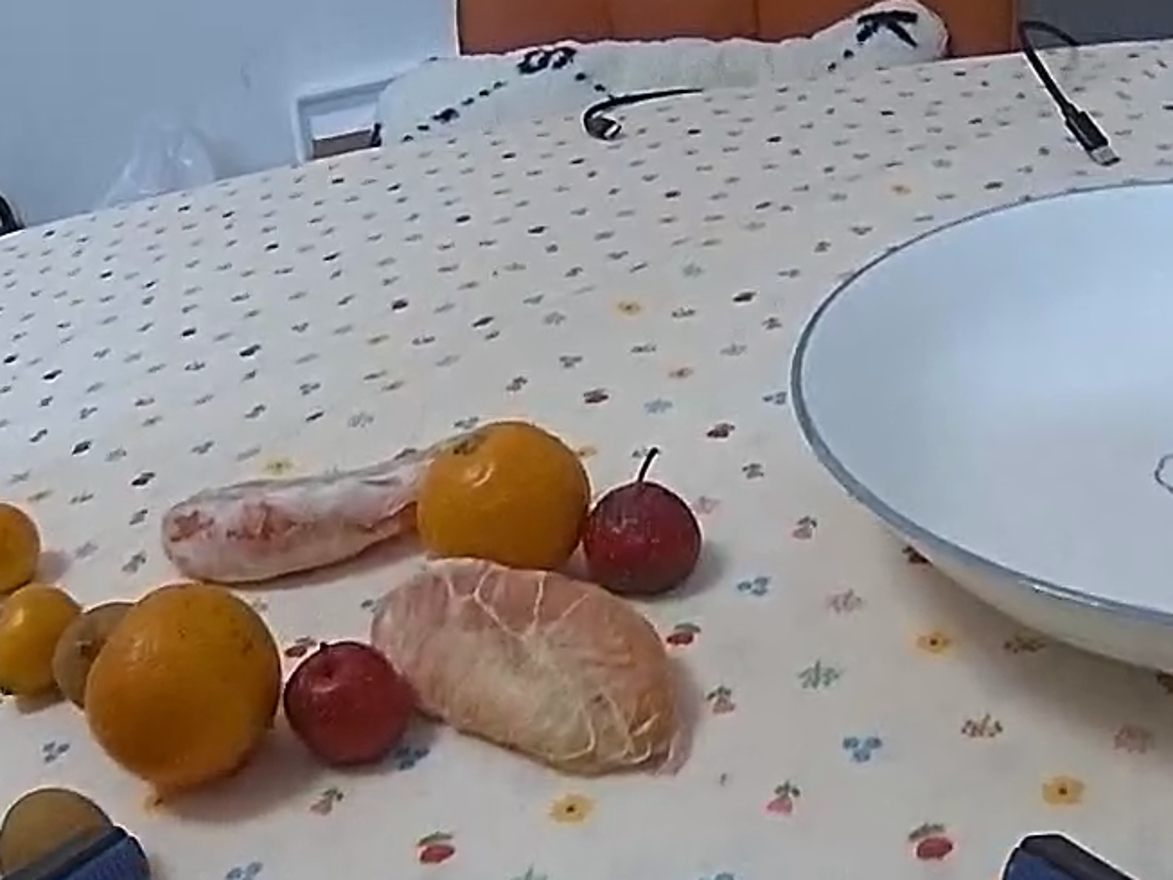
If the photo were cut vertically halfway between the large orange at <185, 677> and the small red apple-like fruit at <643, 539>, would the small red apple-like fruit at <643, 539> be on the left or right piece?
Right.
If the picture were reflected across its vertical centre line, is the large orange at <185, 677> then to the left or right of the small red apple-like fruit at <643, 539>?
Right.
